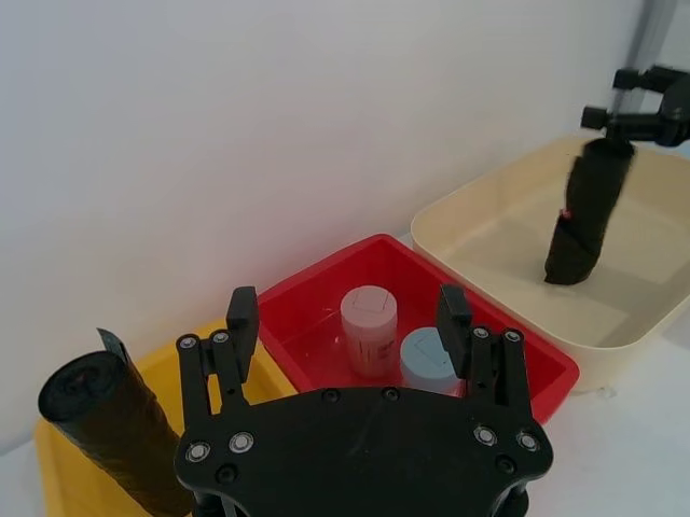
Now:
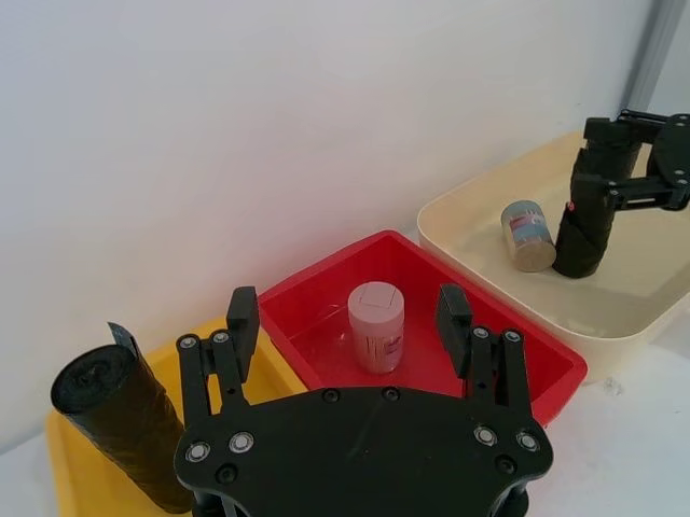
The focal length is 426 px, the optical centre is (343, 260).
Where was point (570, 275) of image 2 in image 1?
[564, 282]
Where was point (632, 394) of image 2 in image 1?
[624, 399]
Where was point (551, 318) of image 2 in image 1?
[544, 322]
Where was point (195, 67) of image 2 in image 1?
[188, 71]
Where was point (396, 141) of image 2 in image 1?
[389, 146]
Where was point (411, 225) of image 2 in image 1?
[404, 231]
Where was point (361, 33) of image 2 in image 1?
[355, 39]
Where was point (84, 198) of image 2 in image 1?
[75, 202]
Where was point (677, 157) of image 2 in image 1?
moved
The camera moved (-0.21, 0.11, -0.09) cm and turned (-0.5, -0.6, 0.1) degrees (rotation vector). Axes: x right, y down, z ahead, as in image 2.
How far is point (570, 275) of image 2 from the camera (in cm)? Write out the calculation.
Same point in image 1: (564, 282)
Lens distortion: small
Corrected for the turn = (564, 282) rotated by (0.5, 0.6, -0.1) degrees = (570, 278)
Disparity in y = 278 − 275 = 3 px, too small to triangulate
Depth ≈ 49.6 cm
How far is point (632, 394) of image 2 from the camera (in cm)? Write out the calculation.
Same point in image 1: (624, 399)
Lens distortion: small
Corrected for the turn = (624, 399) rotated by (0.5, 0.6, -0.1) degrees = (630, 395)
Disparity in x = 630 − 632 = -2 px, too small to triangulate
Depth ≈ 38.8 cm
